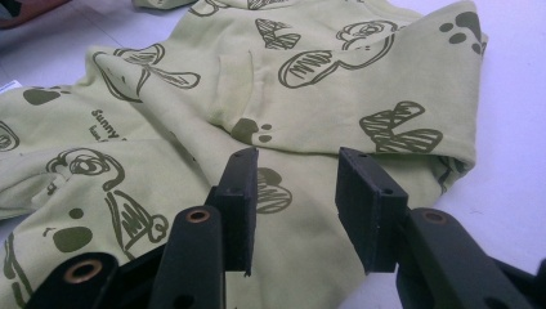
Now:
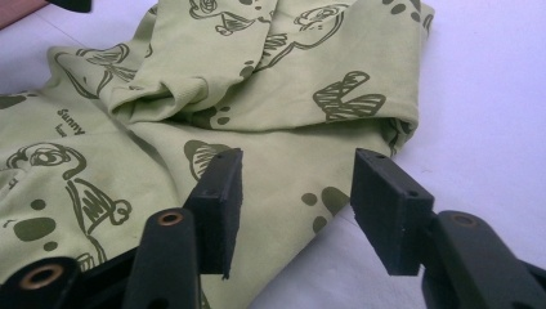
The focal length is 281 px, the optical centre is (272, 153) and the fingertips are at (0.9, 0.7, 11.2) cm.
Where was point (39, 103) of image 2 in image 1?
[73, 101]
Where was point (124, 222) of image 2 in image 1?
[161, 239]
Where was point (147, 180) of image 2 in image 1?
[185, 196]
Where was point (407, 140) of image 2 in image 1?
[458, 179]
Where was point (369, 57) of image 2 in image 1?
[424, 87]
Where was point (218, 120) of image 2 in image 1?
[259, 137]
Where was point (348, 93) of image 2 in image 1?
[400, 124]
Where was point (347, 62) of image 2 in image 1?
[398, 90]
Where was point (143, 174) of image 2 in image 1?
[181, 188]
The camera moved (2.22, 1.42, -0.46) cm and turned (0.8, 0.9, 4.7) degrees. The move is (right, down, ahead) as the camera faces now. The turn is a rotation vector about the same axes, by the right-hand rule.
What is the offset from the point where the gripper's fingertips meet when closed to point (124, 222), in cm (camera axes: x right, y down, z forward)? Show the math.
In image 1: (161, 239)
Lens distortion: small
With the camera's turn undone = (161, 239) rotated by (-0.8, -0.9, -4.7) degrees = (163, 253)
Disparity in x = 163 - 124 = 39 px
Pixels from centre = 163 - 272 = -109 px
Depth = (focal length · move right - pixels from centre · move ahead) / disparity = (281 · 2.22 - (-109) · (-0.46)) / 39 = (623.82 - 50.14) / 39 = 573.68 / 39 = 14.7 cm
Right of the camera = (x - centre x) · depth / focal length = (124 - 272) · 14.7 / 281 = -7.7 cm
Down from the camera = (y - centre y) · depth / focal length = (222 - 153) · 14.7 / 281 = 3.6 cm
From the fingertips = (right, down, depth) - fingertips = (-7.7, 3.6, 14.7) - (0.9, 0.7, 11.2) = (-8.6, 2.9, 3.5) cm
Between the fingers? no
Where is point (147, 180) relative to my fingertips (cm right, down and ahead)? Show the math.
In image 1: (185, 196)
Lens distortion: small
With the camera's turn undone = (185, 196) rotated by (-0.8, -0.9, -4.7) degrees = (184, 207)
Disparity in x = 184 - 147 = 37 px
Pixels from centre = 184 - 272 = -88 px
Depth = (focal length · move right - pixels from centre · move ahead) / disparity = (281 · 2.22 - (-88) · (-0.46)) / 37 = (623.82 - 40.48) / 37 = 583.34 / 37 = 15.8 cm
Right of the camera = (x - centre x) · depth / focal length = (147 - 272) · 15.8 / 281 = -7.0 cm
Down from the camera = (y - centre y) · depth / focal length = (180 - 153) · 15.8 / 281 = 1.5 cm
From the fingertips = (right, down, depth) - fingertips = (-7.0, 1.5, 15.8) - (0.9, 0.7, 11.2) = (-7.9, 0.8, 4.6) cm
Between the fingers? no
